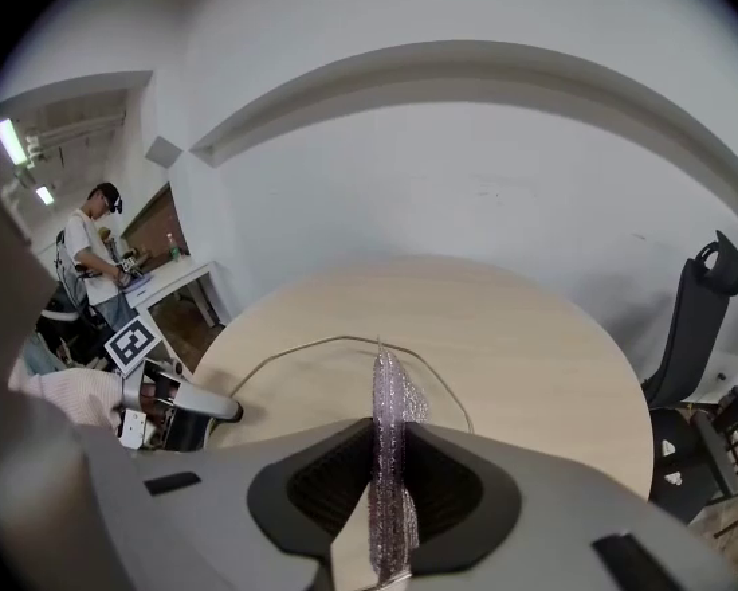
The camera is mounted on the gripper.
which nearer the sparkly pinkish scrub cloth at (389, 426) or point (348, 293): sparkly pinkish scrub cloth at (389, 426)
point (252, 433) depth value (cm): 24.3
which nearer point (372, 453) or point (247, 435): point (372, 453)
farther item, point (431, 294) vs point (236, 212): point (236, 212)
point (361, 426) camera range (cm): 9.1
